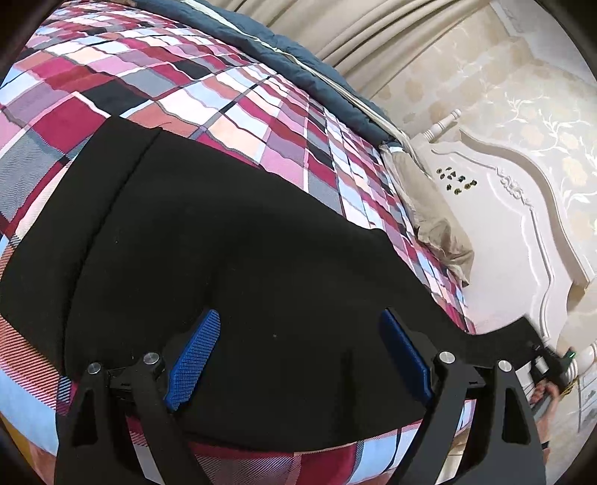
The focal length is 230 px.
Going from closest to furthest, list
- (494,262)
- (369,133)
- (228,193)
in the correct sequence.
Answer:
(228,193) → (494,262) → (369,133)

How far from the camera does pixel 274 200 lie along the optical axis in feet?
0.56

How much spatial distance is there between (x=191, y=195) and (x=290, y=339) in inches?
4.18

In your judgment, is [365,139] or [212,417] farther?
[365,139]

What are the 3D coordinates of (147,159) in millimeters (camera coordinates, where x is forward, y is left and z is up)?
(115, 97, 58)

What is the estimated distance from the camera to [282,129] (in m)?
0.33

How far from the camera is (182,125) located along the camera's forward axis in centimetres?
17.5

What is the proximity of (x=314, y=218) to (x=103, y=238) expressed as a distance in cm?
15.6

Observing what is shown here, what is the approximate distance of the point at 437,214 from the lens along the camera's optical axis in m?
0.55

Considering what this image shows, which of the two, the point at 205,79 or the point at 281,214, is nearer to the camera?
the point at 281,214

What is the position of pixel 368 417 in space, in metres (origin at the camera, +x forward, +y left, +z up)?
(0.122, -0.049, -0.117)

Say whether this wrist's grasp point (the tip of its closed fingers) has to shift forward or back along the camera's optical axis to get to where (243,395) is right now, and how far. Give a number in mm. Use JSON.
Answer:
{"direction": "back", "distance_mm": 36}

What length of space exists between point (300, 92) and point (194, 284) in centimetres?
74.0

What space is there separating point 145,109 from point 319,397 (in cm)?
27.2

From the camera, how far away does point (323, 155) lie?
38.9cm

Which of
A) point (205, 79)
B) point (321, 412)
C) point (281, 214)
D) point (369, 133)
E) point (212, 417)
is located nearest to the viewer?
point (212, 417)

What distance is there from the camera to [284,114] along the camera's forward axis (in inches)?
15.08

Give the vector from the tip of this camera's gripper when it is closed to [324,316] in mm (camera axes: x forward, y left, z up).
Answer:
(19, -18, -11)

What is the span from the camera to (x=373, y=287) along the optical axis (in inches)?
7.80

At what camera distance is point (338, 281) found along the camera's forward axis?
177 mm

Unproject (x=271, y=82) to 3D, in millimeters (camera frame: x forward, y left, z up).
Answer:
(470, 71, 428)

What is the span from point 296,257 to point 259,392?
0.10m

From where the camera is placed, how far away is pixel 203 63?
28.5 cm

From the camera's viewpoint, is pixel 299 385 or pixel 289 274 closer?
pixel 299 385

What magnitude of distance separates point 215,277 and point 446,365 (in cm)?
11.9

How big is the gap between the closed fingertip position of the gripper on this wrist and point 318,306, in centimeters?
2.6

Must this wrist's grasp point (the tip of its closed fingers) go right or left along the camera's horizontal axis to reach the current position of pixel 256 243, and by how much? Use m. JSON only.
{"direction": "left", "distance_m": 0.027}
